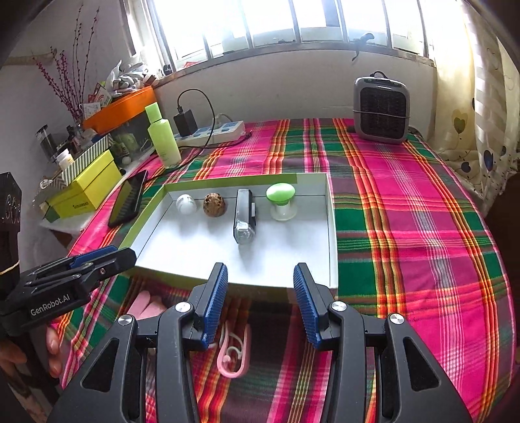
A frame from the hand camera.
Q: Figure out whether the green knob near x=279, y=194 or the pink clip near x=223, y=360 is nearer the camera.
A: The pink clip
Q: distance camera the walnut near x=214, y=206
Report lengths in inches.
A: 9.6 inches
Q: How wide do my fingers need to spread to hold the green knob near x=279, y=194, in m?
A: 0.031 meters
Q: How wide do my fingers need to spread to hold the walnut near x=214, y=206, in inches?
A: 1.2 inches
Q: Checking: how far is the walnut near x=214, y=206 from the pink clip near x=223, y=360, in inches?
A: 6.9 inches
